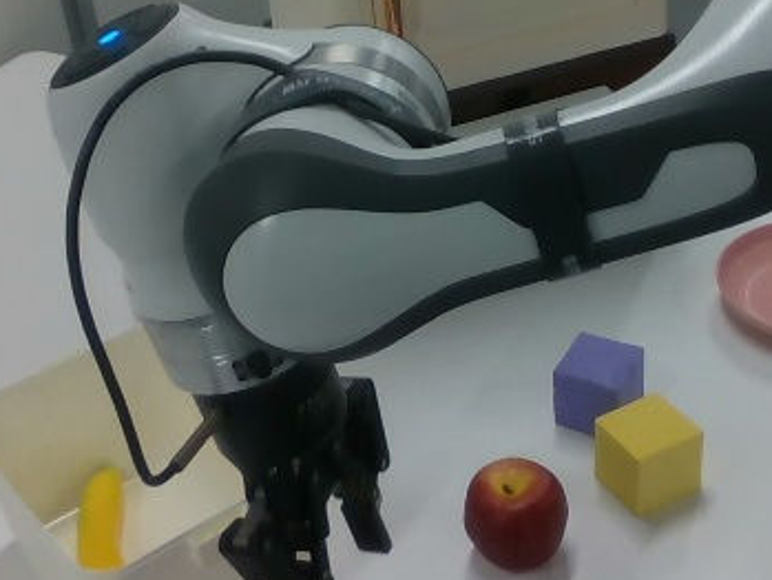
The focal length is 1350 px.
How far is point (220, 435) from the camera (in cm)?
68.8
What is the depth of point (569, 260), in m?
0.522
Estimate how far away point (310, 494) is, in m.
0.712
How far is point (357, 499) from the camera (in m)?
0.777
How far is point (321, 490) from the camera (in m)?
0.717
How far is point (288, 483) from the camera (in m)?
0.705
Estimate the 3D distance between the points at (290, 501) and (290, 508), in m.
0.004
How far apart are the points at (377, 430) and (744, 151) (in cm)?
34.6
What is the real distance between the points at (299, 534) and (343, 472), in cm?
4.3
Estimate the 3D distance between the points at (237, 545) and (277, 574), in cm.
2.6
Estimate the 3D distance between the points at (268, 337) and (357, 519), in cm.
28.7
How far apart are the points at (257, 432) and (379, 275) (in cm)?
19.6
